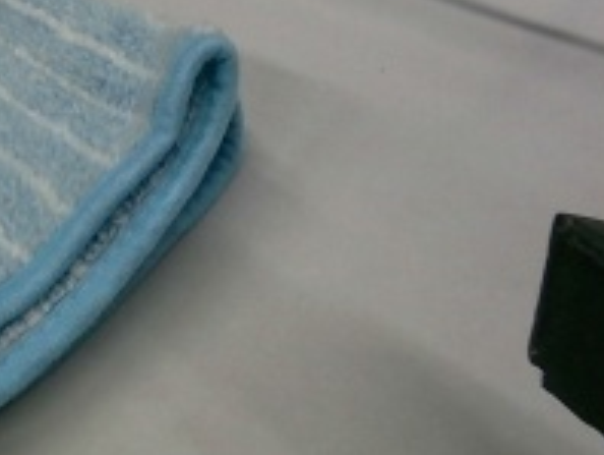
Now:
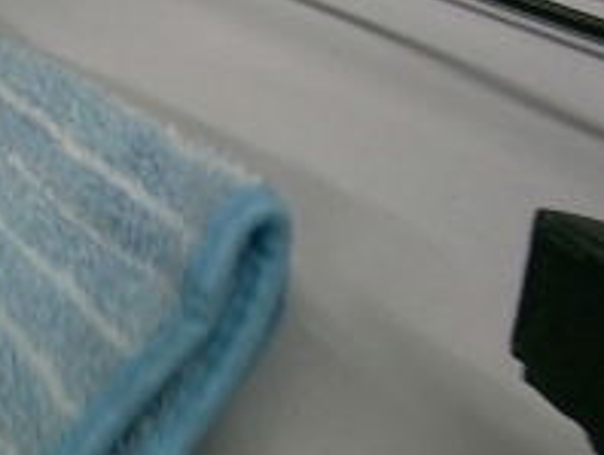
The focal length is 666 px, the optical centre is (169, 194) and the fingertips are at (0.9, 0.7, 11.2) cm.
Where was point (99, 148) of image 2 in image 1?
[89, 30]
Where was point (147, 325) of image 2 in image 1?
[125, 146]
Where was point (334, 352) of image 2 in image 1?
[283, 188]
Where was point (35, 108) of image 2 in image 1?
[37, 9]
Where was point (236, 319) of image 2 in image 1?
[194, 139]
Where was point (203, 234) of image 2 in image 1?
[168, 70]
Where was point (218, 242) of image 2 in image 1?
[178, 70]
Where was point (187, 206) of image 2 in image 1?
[158, 61]
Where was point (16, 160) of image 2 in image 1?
[21, 51]
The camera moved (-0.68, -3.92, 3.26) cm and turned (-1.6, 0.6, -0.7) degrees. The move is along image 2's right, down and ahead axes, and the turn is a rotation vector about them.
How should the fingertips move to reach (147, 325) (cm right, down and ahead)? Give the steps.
Match in image 1: (125, 146)
Lens distortion: small
Corrected for the turn = (125, 146) rotated by (1.6, -0.6, 0.7) degrees = (119, 127)
Shift in y = 127 - 325 = -198 px
Pixels from centre = 127 - 194 = -67 px
Depth = (focal length * move down - pixels from centre * move ahead) / shift = (666 * (-3.92) - (-67) * 3.26) / (-198) = (-2610.72 - (-218.42)) / (-198) = -2392.3 / (-198) = 12.1 cm
Right of the camera = (x - centre x) * depth / focal length = (147 - 169) * 12.1 / 666 = -0.4 cm
Down from the camera = (y - centre y) * depth / focal length = (325 - 194) * 12.1 / 666 = 2.4 cm
From the fingertips = (right, down, depth) - fingertips = (-0.4, 2.4, 12.1) - (0.9, 0.7, 11.2) = (-1.3, 1.7, 0.9) cm
Would the fingertips close on that exact spot? no
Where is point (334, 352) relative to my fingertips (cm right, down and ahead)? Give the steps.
Match in image 1: (283, 188)
Lens distortion: small
Corrected for the turn = (283, 188) rotated by (1.6, -0.6, 0.7) degrees = (276, 171)
Shift in y = 171 - 352 = -181 px
Pixels from centre = 171 - 194 = -23 px
Depth = (focal length * move down - pixels from centre * move ahead) / shift = (666 * (-3.92) - (-23) * 3.26) / (-181) = (-2610.72 - (-74.98)) / (-181) = -2535.74 / (-181) = 14.0 cm
Right of the camera = (x - centre x) * depth / focal length = (334 - 169) * 14.0 / 666 = 3.5 cm
Down from the camera = (y - centre y) * depth / focal length = (352 - 194) * 14.0 / 666 = 3.3 cm
From the fingertips = (right, down, depth) - fingertips = (3.5, 3.3, 14.0) - (0.9, 0.7, 11.2) = (2.6, 2.6, 2.8) cm
Would the fingertips close on that exact spot? no
